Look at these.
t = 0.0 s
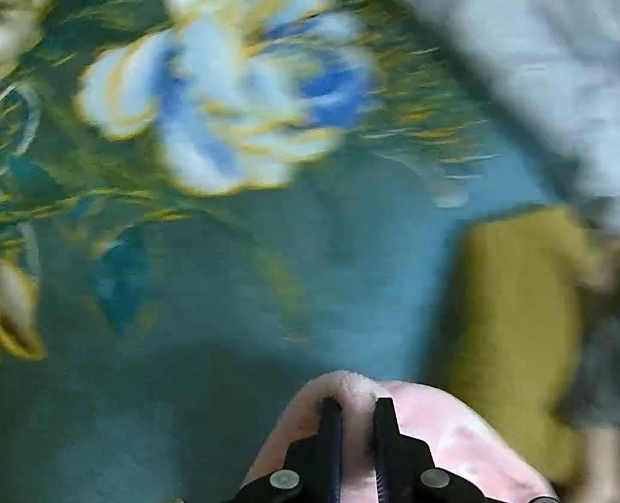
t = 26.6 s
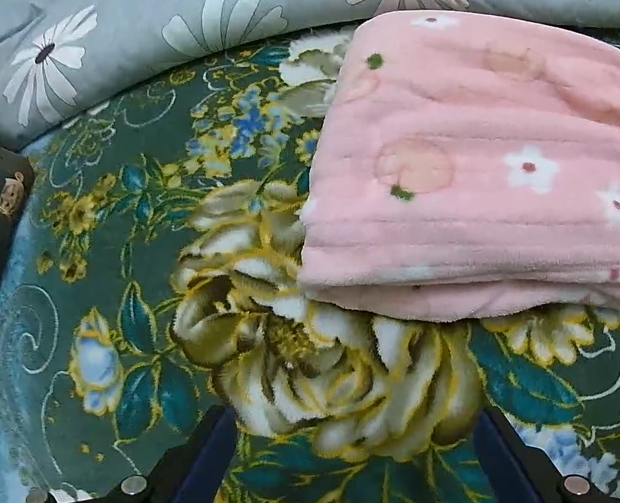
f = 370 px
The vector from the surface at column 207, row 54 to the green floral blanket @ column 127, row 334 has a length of 12.2 inches.
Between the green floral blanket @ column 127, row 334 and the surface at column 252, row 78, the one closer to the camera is the green floral blanket @ column 127, row 334.
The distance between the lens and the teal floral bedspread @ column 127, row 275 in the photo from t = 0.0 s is 6.2 inches.
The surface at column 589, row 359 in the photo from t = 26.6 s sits 7.5 inches from the camera.
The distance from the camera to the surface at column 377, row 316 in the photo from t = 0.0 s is 8.0 inches.
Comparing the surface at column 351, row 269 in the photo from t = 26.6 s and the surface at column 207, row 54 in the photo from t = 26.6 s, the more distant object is the surface at column 207, row 54 in the photo from t = 26.6 s.
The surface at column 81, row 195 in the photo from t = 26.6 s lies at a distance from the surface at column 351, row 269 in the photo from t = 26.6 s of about 12.1 inches.
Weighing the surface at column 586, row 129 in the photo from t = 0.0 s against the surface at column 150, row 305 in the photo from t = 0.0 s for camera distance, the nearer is the surface at column 150, row 305 in the photo from t = 0.0 s.
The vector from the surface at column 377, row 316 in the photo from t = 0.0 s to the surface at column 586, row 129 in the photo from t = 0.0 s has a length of 11.2 inches.
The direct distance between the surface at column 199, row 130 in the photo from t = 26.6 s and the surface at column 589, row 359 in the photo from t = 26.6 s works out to 14.6 inches.
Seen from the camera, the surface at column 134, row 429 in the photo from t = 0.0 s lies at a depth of 5.6 inches.
